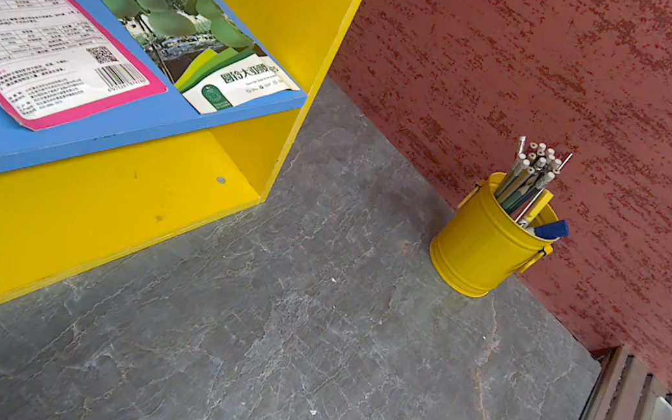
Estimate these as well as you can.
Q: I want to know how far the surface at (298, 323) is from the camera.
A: Looks like 41.9 cm.
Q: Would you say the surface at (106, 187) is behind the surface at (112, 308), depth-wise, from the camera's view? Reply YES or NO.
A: YES
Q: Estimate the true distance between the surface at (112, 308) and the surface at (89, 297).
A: roughly 2.1 cm
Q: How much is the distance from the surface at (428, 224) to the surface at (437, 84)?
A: Roughly 21.9 cm in a straight line.
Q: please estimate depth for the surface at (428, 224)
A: Depth: 61.8 cm.
